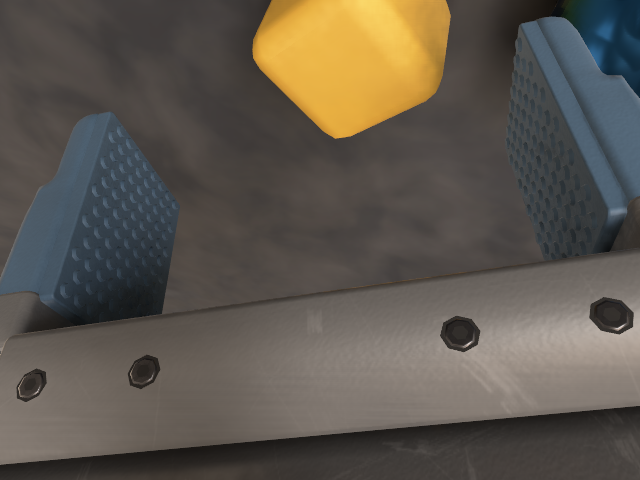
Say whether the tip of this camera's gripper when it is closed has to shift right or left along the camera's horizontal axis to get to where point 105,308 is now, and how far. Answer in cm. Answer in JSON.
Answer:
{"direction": "left", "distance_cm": 4.6}

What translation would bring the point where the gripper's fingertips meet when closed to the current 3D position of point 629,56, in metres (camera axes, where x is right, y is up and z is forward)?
(0.083, 0.021, 0.005)

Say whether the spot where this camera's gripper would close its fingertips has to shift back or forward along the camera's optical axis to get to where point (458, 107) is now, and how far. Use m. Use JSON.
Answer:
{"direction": "forward", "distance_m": 0.069}

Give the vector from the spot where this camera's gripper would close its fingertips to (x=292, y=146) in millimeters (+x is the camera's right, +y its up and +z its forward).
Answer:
(-13, 16, 110)

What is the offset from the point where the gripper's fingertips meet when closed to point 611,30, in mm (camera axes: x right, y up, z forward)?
(76, 26, 1)

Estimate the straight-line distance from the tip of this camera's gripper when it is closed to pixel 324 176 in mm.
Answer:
123

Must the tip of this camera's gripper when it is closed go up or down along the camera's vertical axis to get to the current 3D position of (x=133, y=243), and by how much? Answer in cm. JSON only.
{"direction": "down", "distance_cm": 2.9}

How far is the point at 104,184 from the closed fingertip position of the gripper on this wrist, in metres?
0.05

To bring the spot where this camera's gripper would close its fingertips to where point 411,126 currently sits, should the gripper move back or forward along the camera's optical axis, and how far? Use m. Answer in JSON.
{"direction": "forward", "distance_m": 0.083}

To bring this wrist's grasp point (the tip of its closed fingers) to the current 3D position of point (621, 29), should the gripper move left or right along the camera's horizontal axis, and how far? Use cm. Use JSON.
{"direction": "right", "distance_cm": 7.8}

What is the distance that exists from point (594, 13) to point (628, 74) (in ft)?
0.07

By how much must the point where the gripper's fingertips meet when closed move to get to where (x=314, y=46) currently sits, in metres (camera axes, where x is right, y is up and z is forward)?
(-0.001, 0.024, 0.007)

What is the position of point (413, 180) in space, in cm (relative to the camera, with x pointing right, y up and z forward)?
(4.5, 2.9, 23.9)

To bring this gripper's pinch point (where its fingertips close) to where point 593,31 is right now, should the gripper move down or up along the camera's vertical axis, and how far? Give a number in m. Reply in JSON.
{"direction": "up", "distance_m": 0.027}

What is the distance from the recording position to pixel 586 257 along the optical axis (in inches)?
2.54

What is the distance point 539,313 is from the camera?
6.2 cm

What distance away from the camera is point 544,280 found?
6.4 centimetres

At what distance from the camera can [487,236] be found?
26.3cm
